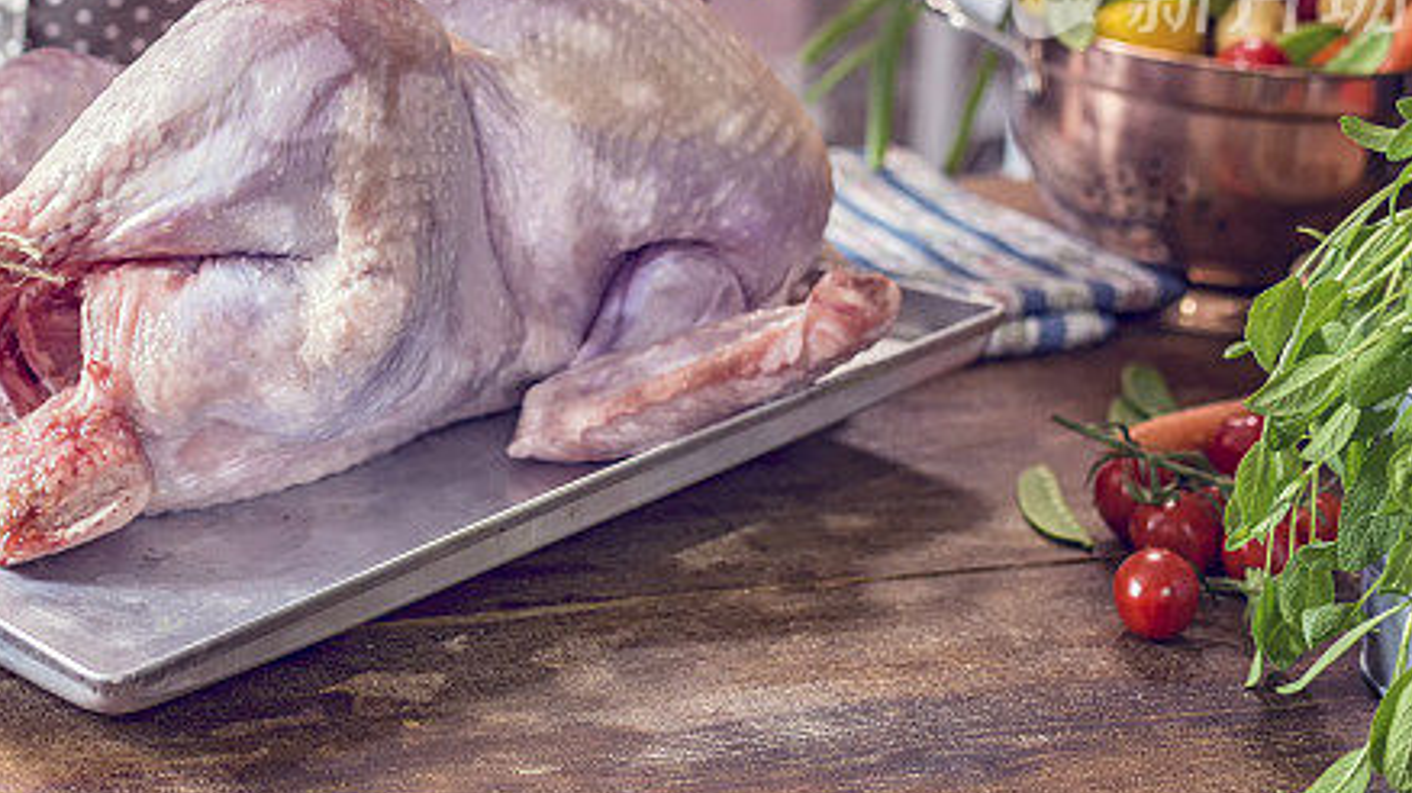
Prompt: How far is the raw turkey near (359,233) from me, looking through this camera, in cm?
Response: 151.9

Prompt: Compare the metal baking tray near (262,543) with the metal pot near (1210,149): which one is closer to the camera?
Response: metal baking tray

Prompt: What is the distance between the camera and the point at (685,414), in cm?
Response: 157.1

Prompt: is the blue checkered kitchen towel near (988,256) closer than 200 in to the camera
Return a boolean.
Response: true

